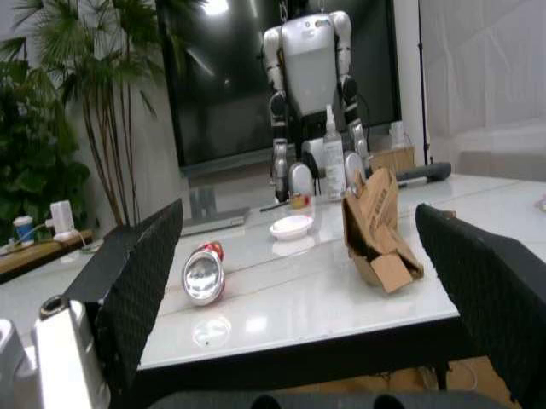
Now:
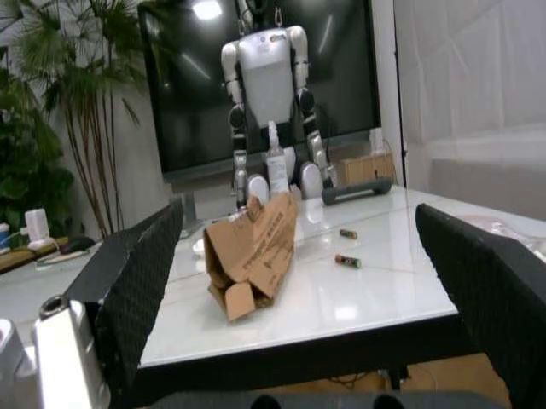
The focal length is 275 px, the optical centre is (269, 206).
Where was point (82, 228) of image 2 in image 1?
[96, 223]
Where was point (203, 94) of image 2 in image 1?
[222, 86]
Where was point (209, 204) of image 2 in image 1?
[227, 198]
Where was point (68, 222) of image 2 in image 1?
[83, 217]
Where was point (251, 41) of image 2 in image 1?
[294, 26]
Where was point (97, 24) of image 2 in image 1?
[116, 15]
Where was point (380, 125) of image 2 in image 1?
[400, 119]
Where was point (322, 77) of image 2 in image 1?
hidden
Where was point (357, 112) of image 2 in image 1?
[377, 105]
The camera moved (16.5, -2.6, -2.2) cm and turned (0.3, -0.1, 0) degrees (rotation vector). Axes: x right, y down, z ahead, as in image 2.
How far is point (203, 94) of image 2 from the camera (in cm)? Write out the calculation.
In image 1: (222, 86)
Lens distortion: small, but non-square pixels can throw off triangulation
Depth ≈ 231.7 cm
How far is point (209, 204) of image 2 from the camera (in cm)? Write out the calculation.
In image 1: (227, 198)
Lens distortion: small
Without the rotation = (227, 198) rotated by (-0.3, 0.1, 0) degrees = (227, 199)
Shift in x = 227 − 209 = 18 px
Pixels from centre = 227 − 269 = -42 px
Depth = (focal length × move right − pixels from centre × move ahead) ÷ shift = (275 × 16.5 − (-42) × (-2.2)) ÷ 18 = (4537.5 − 92.4) ÷ 18 = 4445.1 ÷ 18 = 247.0 cm
